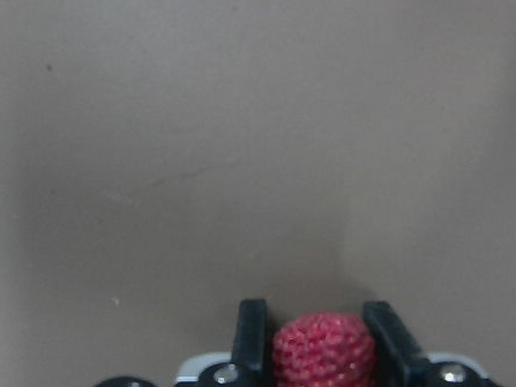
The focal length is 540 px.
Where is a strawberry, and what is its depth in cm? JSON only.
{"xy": [322, 350], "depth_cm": 13.0}
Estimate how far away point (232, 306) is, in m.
0.155
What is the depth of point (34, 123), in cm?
14.2
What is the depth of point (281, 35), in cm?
13.2
